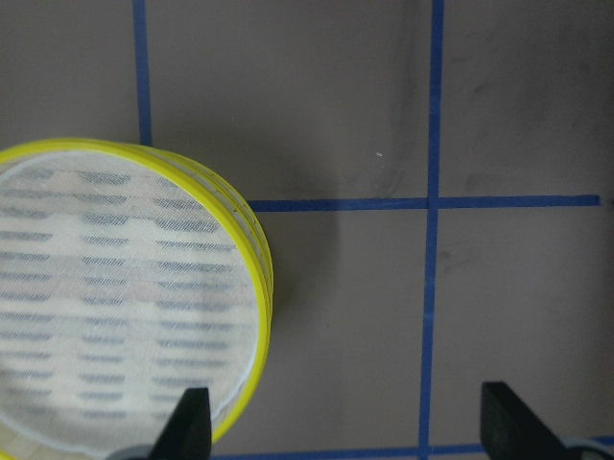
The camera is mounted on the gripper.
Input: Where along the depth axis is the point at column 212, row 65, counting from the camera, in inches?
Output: about 14.3 inches
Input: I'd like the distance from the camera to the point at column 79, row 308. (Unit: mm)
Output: about 298 millimeters
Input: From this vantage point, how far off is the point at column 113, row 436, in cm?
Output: about 30.7 centimeters
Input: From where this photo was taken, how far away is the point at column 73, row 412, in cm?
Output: about 30.4 centimeters
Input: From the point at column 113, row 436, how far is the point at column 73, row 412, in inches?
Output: about 1.3 inches
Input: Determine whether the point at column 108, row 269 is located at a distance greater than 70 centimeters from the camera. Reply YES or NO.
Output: NO
